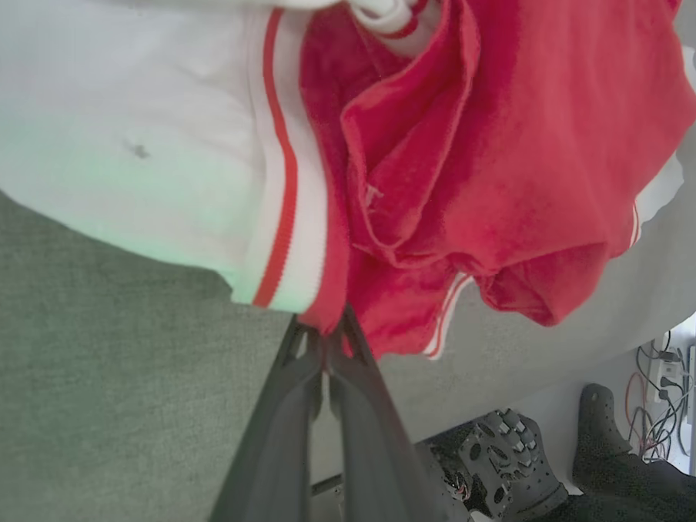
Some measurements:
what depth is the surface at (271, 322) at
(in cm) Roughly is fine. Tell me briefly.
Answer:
The depth of the surface at (271, 322) is 14 centimeters.
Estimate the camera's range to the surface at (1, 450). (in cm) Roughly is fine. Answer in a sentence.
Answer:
The surface at (1, 450) has a depth from the camera of 10 centimeters.
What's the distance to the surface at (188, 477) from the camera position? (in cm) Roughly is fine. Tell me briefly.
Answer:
The surface at (188, 477) sits 13 centimeters from the camera.
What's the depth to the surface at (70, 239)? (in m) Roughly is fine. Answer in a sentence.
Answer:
The z-distance from the camera to the surface at (70, 239) is 0.10 meters.
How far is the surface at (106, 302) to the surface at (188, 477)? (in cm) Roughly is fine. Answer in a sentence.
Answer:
The segment joining the surface at (106, 302) and the surface at (188, 477) has a length of 7 centimeters.
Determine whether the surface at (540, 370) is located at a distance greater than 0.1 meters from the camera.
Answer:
Yes
